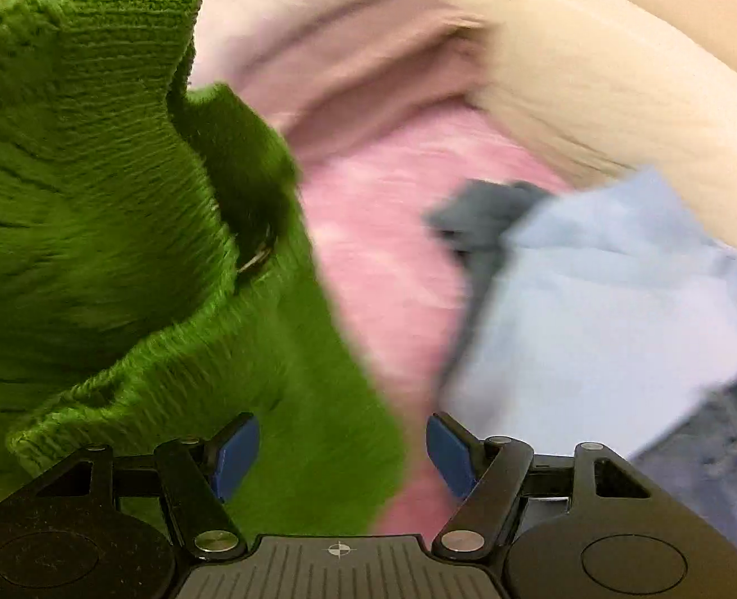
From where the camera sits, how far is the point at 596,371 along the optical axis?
31.3 centimetres

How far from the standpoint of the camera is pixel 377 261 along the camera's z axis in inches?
20.46

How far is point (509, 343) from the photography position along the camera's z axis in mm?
373

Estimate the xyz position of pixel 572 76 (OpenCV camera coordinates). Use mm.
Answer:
(271, -294, 453)

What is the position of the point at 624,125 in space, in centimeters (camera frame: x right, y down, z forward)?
(31.1, -21.2, 41.0)

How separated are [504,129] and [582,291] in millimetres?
363

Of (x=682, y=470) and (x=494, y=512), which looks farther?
(x=682, y=470)

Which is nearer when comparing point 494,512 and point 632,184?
point 494,512

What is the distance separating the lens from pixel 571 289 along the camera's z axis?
0.367 metres

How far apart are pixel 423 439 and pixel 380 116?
1.576 ft

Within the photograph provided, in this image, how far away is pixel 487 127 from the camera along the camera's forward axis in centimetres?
62.5

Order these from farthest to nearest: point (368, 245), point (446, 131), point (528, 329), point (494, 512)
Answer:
point (446, 131) > point (368, 245) > point (528, 329) > point (494, 512)

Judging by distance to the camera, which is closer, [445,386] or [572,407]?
[572,407]

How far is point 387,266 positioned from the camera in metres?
0.514

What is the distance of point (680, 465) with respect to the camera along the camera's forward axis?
23.8cm

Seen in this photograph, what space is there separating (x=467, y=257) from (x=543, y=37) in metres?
0.342

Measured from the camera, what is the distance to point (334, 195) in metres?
0.588

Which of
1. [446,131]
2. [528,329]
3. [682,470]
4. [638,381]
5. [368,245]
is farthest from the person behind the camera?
[446,131]

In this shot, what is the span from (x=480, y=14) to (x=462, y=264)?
1.315 feet

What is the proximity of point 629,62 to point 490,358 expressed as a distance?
1.321 feet

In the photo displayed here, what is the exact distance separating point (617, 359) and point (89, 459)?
361 mm

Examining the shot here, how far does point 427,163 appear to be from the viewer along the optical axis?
0.597m

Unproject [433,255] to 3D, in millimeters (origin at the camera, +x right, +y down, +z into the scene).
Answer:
(80, -54, 513)
